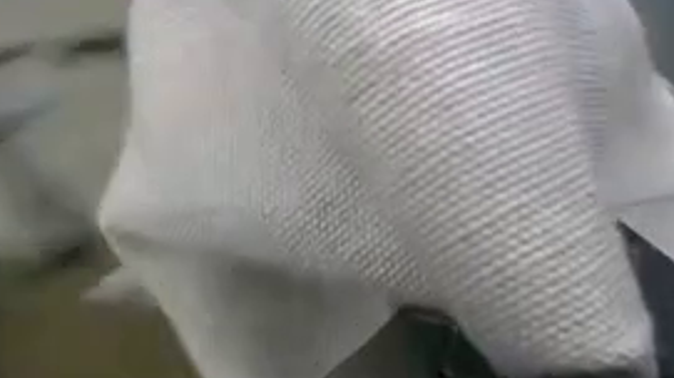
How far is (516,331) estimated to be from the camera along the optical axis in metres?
0.069

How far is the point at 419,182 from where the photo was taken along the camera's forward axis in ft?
0.255

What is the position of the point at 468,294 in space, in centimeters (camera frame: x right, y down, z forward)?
(1.2, 0.9, 7.3)

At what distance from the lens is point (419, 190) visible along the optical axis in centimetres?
7.8

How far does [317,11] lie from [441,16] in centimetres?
1.4

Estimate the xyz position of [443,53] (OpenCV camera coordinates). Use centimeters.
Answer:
(1.0, -1.3, 7.6)

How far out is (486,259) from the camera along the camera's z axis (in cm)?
7.4

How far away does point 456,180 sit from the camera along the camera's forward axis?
0.076 m

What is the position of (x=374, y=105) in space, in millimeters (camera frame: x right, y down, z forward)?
(4, -8, 79)

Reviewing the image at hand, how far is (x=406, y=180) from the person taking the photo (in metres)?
0.079

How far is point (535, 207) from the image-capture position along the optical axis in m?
0.073

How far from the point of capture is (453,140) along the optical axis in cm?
7.6

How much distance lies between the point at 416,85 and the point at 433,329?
0.023m

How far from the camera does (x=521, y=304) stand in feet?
0.231
